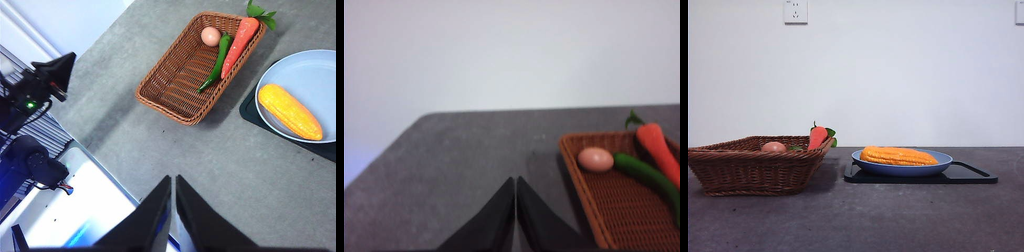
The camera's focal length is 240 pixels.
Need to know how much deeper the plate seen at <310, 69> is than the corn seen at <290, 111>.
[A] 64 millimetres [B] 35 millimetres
A

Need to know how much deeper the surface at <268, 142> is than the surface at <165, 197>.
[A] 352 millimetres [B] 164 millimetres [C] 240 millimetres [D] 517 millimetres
A

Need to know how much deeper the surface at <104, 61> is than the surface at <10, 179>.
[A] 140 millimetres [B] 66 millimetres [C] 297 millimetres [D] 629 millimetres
C

